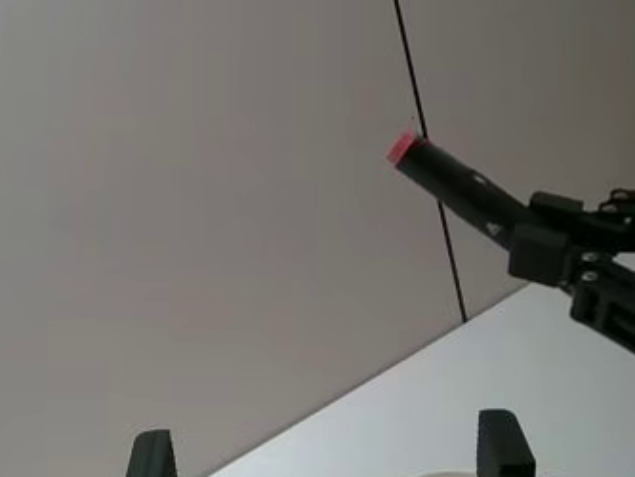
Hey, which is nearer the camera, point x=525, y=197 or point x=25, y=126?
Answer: Closer: point x=25, y=126
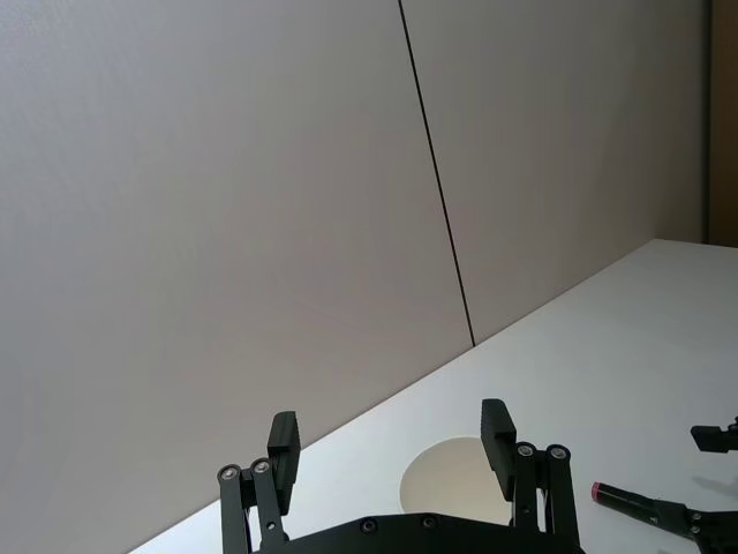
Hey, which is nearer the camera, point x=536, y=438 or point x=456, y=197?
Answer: Closer: point x=536, y=438
